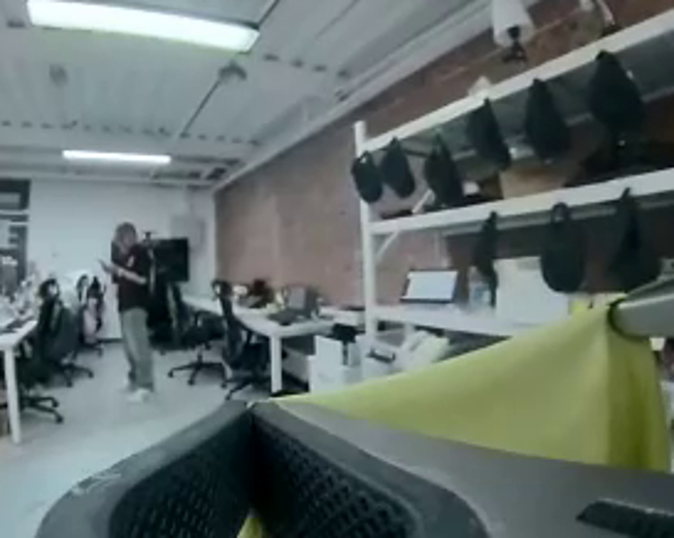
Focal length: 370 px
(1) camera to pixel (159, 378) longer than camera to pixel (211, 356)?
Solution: no
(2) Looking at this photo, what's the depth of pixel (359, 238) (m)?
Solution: approximately 3.01 metres
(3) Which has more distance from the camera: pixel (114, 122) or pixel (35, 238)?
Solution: pixel (35, 238)
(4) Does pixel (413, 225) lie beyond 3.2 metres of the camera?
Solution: no
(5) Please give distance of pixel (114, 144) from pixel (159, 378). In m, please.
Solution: approximately 2.72 metres
